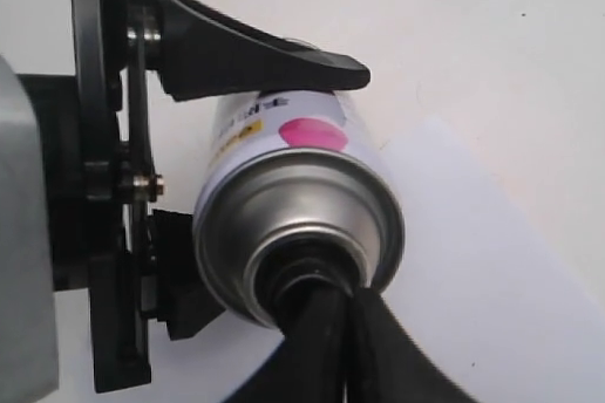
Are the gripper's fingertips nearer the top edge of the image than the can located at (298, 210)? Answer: No.
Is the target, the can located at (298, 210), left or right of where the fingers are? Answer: I'm going with left.
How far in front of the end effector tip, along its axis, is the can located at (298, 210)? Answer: 3.1 cm more.
